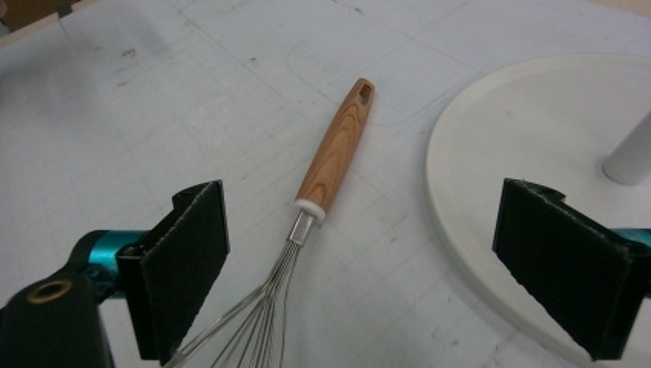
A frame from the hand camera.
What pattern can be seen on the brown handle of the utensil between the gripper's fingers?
It has a wood-grain pattern of darker lines.
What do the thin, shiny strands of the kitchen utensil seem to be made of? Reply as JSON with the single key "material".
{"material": "metal"}
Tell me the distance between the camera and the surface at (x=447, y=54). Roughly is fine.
Approximately 27 cm.
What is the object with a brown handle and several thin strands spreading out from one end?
It is a whisk.
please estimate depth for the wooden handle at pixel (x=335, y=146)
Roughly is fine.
Around 21 cm.
